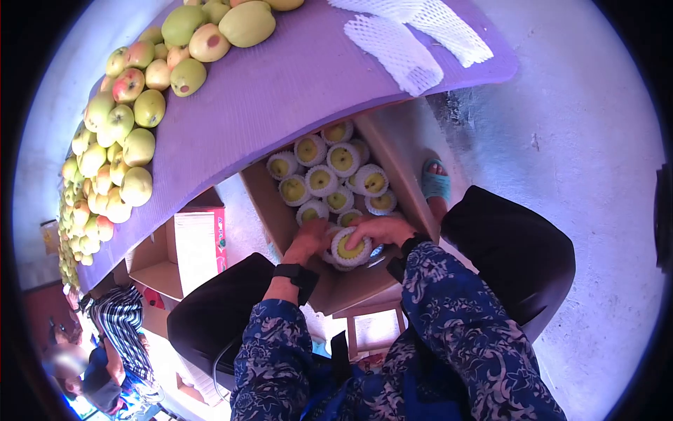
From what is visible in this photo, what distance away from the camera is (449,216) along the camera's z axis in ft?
1.538

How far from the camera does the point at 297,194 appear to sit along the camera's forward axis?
518 millimetres

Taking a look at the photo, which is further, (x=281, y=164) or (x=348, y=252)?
(x=281, y=164)

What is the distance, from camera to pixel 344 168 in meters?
0.515

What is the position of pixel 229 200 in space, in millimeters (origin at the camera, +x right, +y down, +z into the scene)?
(-408, -62, 701)

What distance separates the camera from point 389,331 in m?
0.665

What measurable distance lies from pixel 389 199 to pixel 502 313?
1.392ft

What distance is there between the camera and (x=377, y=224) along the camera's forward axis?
0.388 m

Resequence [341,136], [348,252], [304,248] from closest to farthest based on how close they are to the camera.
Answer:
[304,248] < [348,252] < [341,136]

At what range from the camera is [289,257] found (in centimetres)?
36.5

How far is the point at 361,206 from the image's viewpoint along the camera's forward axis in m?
0.615

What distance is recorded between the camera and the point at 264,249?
2.307 ft

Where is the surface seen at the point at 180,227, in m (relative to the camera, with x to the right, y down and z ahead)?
(-0.438, 0.025, 0.460)

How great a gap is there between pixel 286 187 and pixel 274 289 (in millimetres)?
275

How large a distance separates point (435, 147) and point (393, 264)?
0.424 meters

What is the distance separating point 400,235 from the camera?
36.4 cm

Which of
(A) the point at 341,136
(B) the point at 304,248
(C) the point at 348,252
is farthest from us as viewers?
(A) the point at 341,136

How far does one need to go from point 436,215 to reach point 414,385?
0.419m

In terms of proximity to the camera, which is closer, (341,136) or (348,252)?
(348,252)

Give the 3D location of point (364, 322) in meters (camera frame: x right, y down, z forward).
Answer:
(0.073, 0.353, 0.668)

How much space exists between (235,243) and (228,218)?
3.72 inches

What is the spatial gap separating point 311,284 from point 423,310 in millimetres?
205
